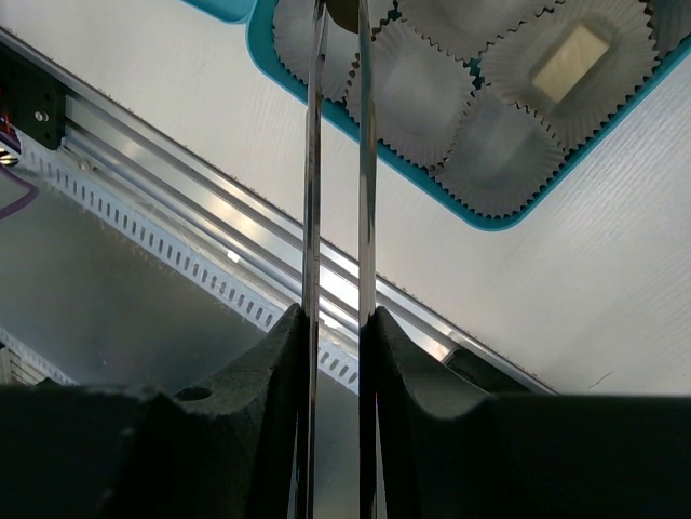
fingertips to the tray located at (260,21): 18.1 cm
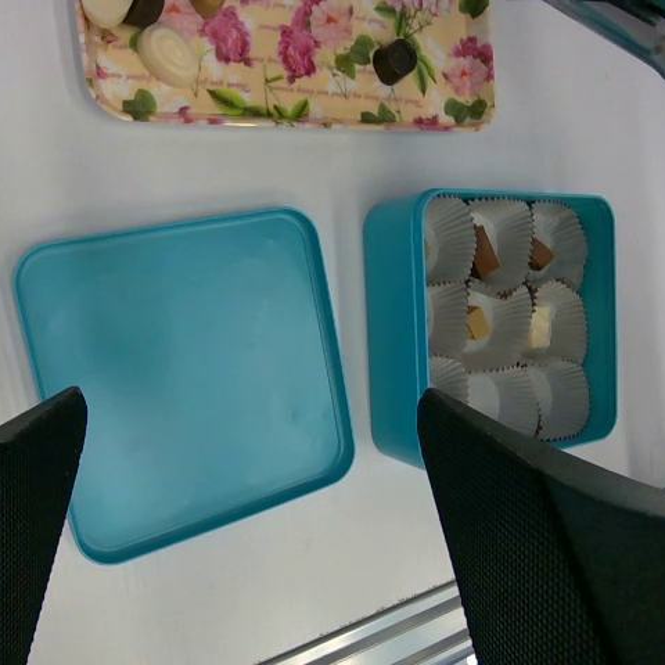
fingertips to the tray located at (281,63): 27.5 cm
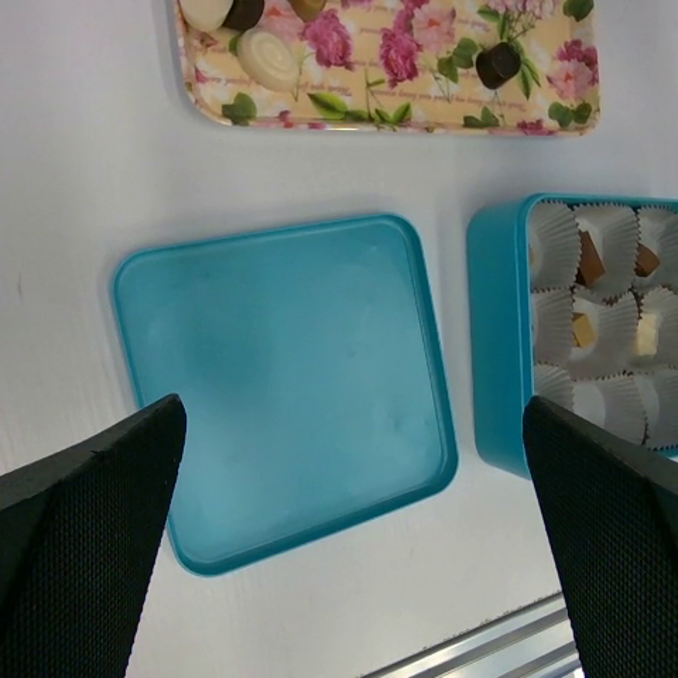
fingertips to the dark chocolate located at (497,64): 31.1 cm
